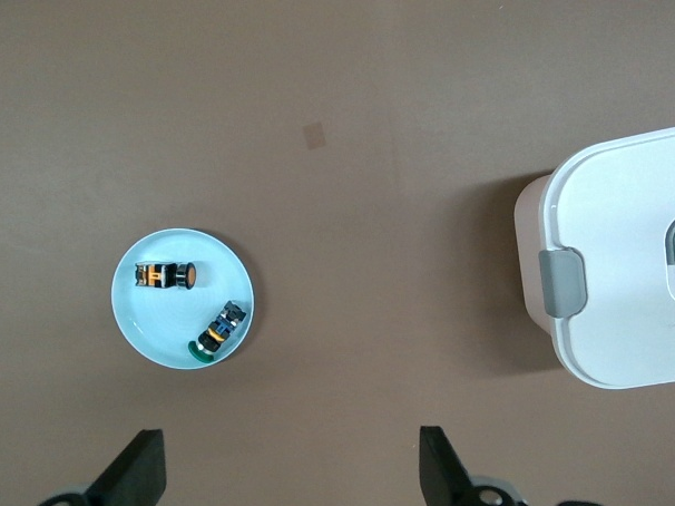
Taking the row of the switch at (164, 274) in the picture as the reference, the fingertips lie below it.
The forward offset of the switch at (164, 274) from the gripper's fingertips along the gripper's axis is 36.2 centimeters.
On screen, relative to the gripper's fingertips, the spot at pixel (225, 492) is lower.
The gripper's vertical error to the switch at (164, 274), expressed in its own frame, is 2.8 centimeters up.
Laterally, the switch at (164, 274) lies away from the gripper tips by 18.2 centimeters left.
